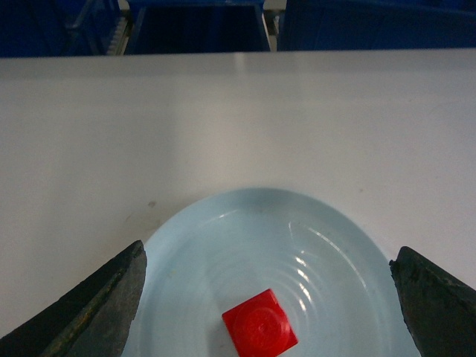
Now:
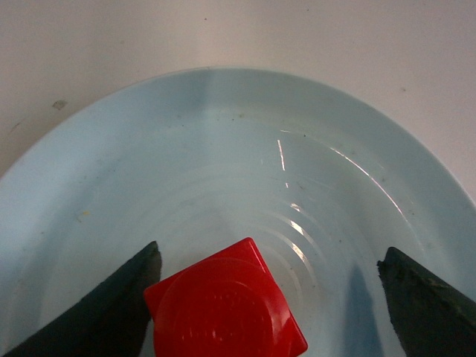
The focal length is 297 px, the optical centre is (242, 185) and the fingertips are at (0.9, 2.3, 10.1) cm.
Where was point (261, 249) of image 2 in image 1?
[275, 294]
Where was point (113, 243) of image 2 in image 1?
[189, 291]
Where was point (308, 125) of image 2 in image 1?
[301, 217]
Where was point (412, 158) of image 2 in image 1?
[362, 238]
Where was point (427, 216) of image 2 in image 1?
[371, 274]
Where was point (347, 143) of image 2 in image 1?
[324, 228]
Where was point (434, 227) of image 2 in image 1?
[375, 281]
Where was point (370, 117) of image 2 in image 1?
[337, 214]
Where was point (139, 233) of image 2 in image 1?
[204, 285]
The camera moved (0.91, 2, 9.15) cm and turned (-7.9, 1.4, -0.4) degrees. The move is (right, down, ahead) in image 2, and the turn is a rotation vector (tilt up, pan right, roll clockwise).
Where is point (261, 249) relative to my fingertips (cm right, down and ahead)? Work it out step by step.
Same point in image 1: (275, 294)
Lens distortion: small
With the camera's turn undone = (275, 294) rotated by (7.9, -1.4, 0.4) degrees = (266, 249)
Shift in x = 266 - 261 = 5 px, too small to triangulate
Depth by eye: about 11.4 cm
Right of the camera = (x - centre x) * depth / focal length = (261 - 242) * 11.4 / 297 = 0.7 cm
Down from the camera = (y - centre y) * depth / focal length = (249 - 185) * 11.4 / 297 = 2.5 cm
Offset = (right, down, depth) - fingertips = (0.7, 2.5, 11.4) - (0.9, 2.3, 10.1) = (-0.2, 0.2, 1.3) cm
If I closed now, would that point be between the fingertips? maybe
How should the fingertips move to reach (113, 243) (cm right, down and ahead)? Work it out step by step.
Same point in image 1: (189, 291)
Lens distortion: small
With the camera's turn undone = (189, 291) rotated by (7.9, -1.4, 0.4) degrees = (183, 247)
Shift in x = 183 - 113 = 70 px
Pixels from centre = 183 - 242 = -59 px
Depth = (focal length * move right - pixels from centre * move ahead) / shift = (297 * 0.91 - (-59) * 9.15) / 70 = (270.27 - (-539.85)) / 70 = 810.12 / 70 = 11.6 cm
Right of the camera = (x - centre x) * depth / focal length = (113 - 242) * 11.6 / 297 = -5.0 cm
Down from the camera = (y - centre y) * depth / focal length = (243 - 185) * 11.6 / 297 = 2.3 cm
Offset = (right, down, depth) - fingertips = (-5.0, 2.3, 11.6) - (0.9, 2.3, 10.1) = (-5.9, 0.0, 1.5) cm
If I closed now, would that point be between the fingertips? no
